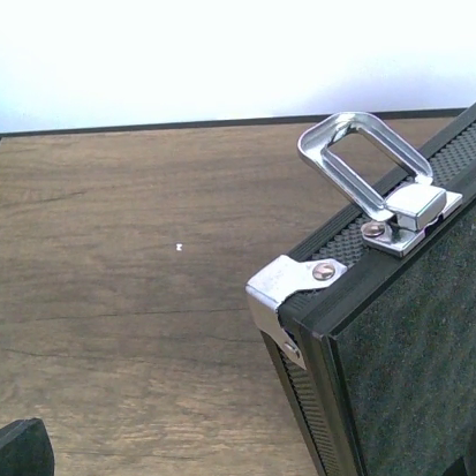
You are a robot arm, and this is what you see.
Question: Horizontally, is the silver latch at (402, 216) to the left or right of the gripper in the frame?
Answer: right

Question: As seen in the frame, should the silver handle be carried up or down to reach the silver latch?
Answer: down

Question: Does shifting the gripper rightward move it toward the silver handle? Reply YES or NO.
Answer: YES

